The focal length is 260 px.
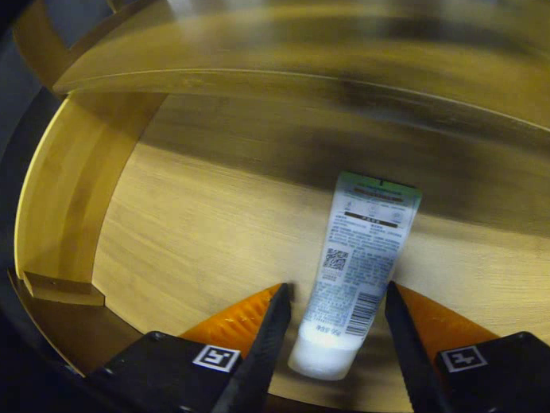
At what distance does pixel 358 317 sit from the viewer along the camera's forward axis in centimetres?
13.3

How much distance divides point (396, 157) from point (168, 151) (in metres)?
0.19

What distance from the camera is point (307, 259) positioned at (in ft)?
0.52

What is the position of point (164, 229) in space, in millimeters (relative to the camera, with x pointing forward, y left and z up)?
(199, 91, -22)

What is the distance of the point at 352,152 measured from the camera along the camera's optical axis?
16.7 centimetres

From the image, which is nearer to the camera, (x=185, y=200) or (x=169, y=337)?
(x=169, y=337)

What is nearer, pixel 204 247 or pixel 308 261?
pixel 308 261

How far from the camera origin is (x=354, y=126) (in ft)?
0.56

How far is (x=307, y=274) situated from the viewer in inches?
6.17

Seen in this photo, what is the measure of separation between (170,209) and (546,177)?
0.972ft

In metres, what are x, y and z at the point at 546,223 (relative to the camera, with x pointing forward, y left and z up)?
(0.105, -0.182, -0.020)

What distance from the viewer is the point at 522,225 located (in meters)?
0.11

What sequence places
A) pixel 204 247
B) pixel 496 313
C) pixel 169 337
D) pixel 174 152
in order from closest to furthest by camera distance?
pixel 169 337
pixel 496 313
pixel 204 247
pixel 174 152

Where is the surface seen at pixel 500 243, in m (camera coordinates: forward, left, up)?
(0.118, -0.139, -0.031)

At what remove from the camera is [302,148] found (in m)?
0.18

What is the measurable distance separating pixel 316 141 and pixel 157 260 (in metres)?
0.17

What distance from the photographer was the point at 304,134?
182 mm

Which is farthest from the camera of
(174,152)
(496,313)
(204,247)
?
(174,152)

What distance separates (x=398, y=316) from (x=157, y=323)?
186 millimetres

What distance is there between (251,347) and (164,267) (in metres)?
0.13

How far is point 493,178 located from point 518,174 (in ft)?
0.08

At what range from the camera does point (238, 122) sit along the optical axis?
20.4cm

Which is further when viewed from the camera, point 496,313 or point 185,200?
point 185,200
